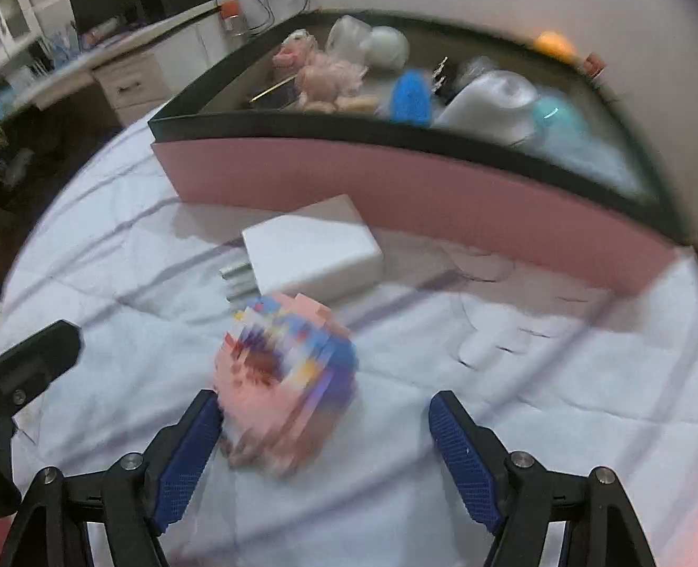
Where along the depth axis is the pink block-built model near 284,385, counting from the camera? Report lengths in cm.
9.1 centimetres.
Is pixel 345,45 nearer the camera than pixel 73,286, or is it the reverse?
Pixel 73,286.
How far is the white power adapter near 315,251 located from the pink block-built model near 284,385? Report lengths in cm.
5.5 centimetres.
